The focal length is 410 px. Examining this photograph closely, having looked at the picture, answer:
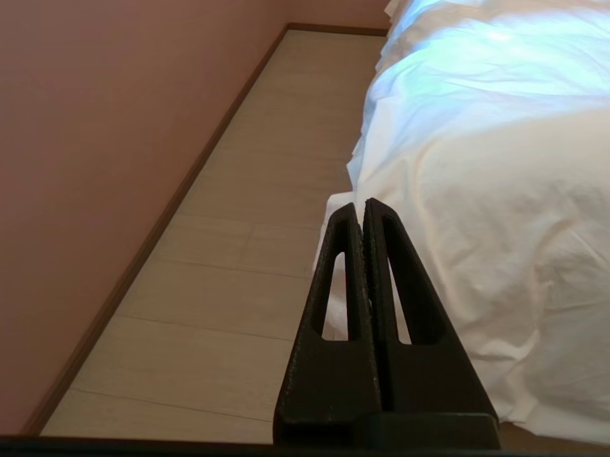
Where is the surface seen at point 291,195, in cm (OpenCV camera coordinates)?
(-4.1, -10.9, 136.9)

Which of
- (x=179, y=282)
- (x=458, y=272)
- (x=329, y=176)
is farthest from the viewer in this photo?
(x=329, y=176)

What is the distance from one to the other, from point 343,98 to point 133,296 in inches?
48.83

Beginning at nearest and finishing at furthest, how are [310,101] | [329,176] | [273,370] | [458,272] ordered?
[458,272] < [273,370] < [329,176] < [310,101]

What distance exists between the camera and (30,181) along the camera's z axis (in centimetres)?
76.2

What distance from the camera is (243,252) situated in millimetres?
1182

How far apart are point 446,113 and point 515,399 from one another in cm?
43.1

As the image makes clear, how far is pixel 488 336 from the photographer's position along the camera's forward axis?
553 mm

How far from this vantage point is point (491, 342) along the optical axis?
1.820ft

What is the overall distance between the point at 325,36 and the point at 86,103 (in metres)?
1.828

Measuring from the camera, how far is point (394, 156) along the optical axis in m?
0.570

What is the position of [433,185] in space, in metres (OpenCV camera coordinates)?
(0.171, -0.058, 0.546)

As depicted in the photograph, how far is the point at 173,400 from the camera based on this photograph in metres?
0.886

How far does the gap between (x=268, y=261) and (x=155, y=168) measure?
1.337ft

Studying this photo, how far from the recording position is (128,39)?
0.986m

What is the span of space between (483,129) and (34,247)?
0.799m

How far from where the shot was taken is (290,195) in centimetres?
136.4

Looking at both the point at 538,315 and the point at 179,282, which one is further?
the point at 179,282

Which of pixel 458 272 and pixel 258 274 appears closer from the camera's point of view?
pixel 458 272

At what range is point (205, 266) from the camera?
1142mm

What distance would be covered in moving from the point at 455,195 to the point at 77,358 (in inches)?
34.18

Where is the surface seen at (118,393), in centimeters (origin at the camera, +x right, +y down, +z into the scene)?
(-39.8, 35.5, 90.0)

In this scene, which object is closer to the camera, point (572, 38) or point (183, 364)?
point (572, 38)
